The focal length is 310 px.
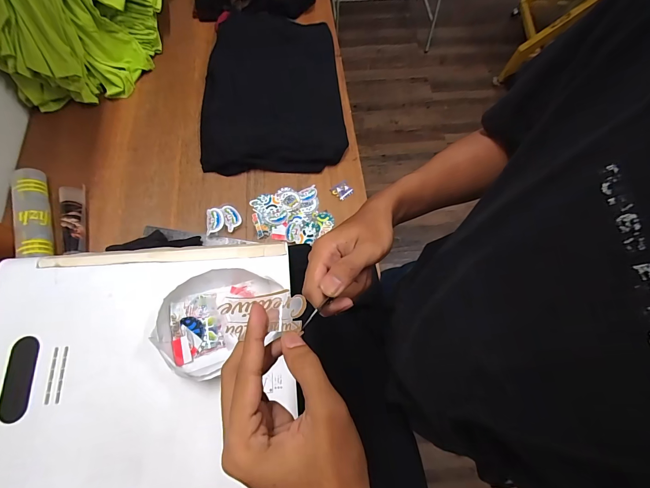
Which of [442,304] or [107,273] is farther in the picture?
[107,273]

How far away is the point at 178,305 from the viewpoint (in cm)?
50.6

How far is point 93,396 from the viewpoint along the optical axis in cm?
45.4

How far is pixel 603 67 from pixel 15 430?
788 mm

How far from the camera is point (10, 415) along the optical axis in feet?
1.417

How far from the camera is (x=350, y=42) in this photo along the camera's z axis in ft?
6.957

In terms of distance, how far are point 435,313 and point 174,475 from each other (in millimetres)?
424

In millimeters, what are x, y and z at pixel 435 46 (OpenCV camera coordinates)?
(761, -1369, 2257)

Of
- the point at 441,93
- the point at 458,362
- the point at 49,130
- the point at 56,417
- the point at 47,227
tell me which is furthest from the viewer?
the point at 441,93

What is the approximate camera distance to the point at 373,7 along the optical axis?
219.2cm

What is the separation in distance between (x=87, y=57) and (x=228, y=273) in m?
0.760

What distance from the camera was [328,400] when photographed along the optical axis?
0.641 ft

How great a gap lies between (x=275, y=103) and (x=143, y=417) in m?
0.724

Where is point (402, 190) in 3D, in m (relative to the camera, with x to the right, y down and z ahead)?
(0.086, -0.059, 0.356)

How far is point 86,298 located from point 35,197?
1.285ft

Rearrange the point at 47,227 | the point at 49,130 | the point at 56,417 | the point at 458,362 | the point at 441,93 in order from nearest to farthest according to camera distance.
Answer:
1. the point at 458,362
2. the point at 56,417
3. the point at 47,227
4. the point at 49,130
5. the point at 441,93

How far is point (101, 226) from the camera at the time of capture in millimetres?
749

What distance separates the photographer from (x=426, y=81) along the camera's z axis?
213.5 cm

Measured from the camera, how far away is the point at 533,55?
1.953m

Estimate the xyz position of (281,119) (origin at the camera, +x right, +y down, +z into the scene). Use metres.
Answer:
(-0.112, -0.314, 0.799)

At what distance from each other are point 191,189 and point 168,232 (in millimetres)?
132

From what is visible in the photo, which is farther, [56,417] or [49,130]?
[49,130]
